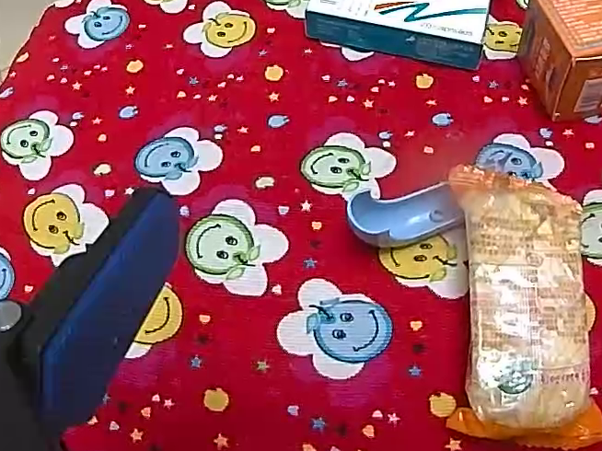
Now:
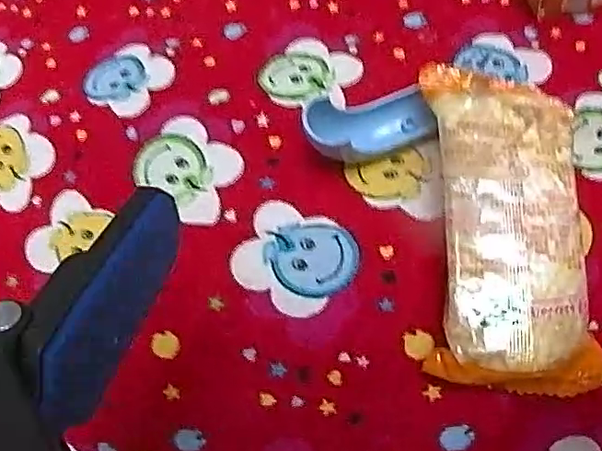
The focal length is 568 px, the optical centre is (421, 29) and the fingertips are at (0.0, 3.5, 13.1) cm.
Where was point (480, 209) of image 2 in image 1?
[500, 292]
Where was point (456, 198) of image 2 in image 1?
[479, 282]
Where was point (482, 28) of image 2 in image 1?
[503, 128]
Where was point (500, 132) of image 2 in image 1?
[518, 226]
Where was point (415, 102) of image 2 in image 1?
[443, 196]
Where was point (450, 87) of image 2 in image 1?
[476, 185]
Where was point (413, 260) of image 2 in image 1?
[440, 334]
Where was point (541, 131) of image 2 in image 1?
[554, 225]
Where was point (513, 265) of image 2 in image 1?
[527, 339]
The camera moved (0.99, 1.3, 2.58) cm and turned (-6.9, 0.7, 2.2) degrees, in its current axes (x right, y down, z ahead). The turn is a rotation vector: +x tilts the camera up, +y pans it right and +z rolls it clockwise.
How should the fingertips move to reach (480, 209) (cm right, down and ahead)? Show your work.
Same point in image 1: (500, 292)
Lens distortion: too large to triangulate
Estimated depth ≈ 15.0 cm
Right of the camera ≈ 1.6 cm
Down from the camera ≈ 4.9 cm
From the fingertips = (right, down, depth) − fingertips = (1.6, 4.9, 15.0) − (0.0, 3.5, 13.1) = (1.6, 1.4, 1.9) cm
Between the fingers? no
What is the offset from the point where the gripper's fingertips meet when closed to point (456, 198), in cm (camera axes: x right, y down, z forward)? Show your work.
Same point in image 1: (479, 282)
Lens distortion: too large to triangulate
Estimated depth ≈ 15.3 cm
Right of the camera ≈ 1.0 cm
Down from the camera ≈ 4.7 cm
From the fingertips = (right, down, depth) − fingertips = (1.0, 4.7, 15.3) − (0.0, 3.5, 13.1) = (1.0, 1.2, 2.2) cm
Between the fingers? no
